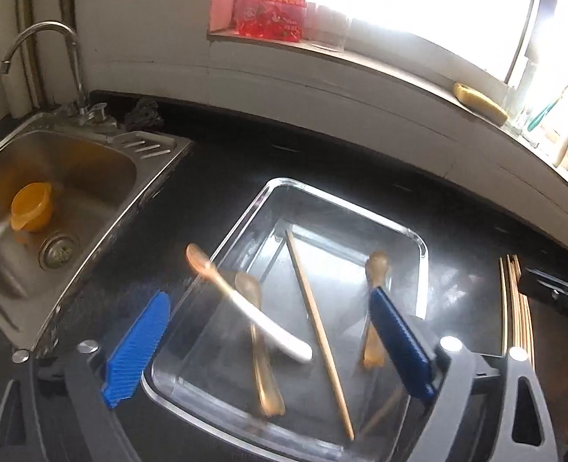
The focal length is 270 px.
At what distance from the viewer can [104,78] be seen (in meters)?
0.420

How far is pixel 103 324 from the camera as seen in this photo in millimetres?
210

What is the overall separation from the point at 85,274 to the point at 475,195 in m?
0.620

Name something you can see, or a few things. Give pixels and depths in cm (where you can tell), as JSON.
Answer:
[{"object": "clear glass rectangular tray", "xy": [416, 241]}, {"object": "black table", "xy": [221, 176], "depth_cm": 37.3}]

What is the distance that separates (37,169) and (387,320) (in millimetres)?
707

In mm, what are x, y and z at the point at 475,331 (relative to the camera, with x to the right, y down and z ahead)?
(258, 137, 277)

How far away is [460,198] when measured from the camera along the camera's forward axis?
425mm

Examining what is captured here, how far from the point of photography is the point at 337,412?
20.2cm

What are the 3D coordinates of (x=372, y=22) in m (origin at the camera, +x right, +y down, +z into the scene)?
(0.154, -0.339, 0.331)

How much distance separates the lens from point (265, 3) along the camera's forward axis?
297 millimetres

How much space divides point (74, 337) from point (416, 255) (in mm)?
381

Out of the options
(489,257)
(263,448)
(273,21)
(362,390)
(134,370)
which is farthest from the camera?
(489,257)

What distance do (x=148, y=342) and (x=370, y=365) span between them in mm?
218

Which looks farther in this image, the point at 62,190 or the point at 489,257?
the point at 62,190

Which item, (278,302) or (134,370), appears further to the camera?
(278,302)

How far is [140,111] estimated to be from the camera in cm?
38.0

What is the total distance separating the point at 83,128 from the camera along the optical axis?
1.220 ft

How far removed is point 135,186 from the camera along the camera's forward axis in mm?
328
